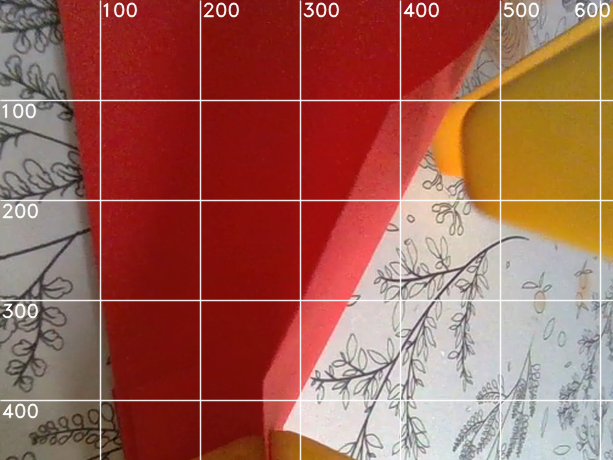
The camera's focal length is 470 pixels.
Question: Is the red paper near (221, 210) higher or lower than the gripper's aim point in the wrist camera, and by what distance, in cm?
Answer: 4.5 centimeters up

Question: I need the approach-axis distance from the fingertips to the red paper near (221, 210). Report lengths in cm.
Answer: 1.7 centimeters

